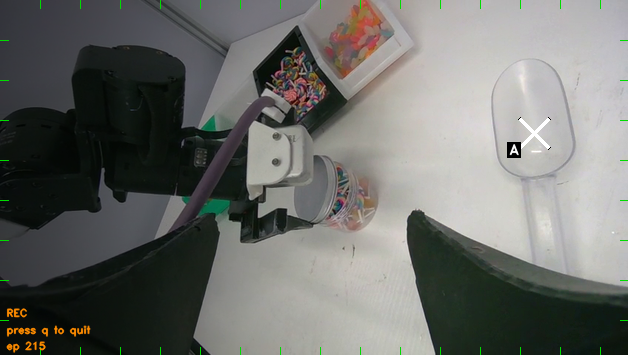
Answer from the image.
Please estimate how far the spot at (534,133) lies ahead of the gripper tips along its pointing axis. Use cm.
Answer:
14.2 cm from the fingertips.
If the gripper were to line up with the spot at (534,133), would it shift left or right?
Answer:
Right, that's it.
